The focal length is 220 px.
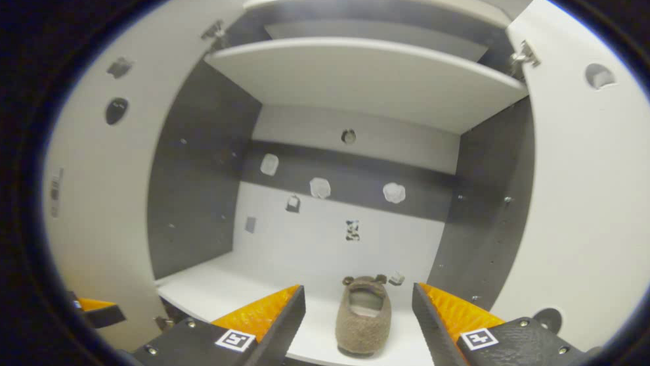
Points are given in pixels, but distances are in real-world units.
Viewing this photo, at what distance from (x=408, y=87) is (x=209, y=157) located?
37.8 cm

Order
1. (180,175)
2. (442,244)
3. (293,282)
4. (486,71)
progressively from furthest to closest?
1. (293,282)
2. (442,244)
3. (180,175)
4. (486,71)

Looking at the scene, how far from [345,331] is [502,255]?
0.686 ft

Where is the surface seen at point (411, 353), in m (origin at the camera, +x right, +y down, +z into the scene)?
(0.109, 0.272, 0.181)

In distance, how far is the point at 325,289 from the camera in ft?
1.31

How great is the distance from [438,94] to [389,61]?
0.11m

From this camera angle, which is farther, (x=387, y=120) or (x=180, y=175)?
(x=387, y=120)

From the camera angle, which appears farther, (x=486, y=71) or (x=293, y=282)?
(x=293, y=282)

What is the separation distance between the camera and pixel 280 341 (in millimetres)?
77

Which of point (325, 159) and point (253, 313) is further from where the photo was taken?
point (325, 159)

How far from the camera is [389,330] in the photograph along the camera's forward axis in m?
0.19

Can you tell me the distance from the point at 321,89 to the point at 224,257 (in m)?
0.48

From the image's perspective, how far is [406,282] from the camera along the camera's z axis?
1.272 ft

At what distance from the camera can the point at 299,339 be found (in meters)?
0.21

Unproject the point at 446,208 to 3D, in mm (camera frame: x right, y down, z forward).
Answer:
(255, 58, 384)

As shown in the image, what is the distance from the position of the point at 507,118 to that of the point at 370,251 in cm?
38.5

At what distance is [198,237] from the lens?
36.0 centimetres

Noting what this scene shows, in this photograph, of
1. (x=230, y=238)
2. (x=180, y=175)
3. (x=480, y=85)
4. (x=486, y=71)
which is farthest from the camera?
(x=230, y=238)

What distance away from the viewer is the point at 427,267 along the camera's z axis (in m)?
0.38

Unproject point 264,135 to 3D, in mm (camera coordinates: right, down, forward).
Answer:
(-150, -133, 486)

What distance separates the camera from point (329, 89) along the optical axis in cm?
36.0

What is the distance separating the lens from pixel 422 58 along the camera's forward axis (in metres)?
0.20

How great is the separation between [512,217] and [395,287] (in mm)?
326
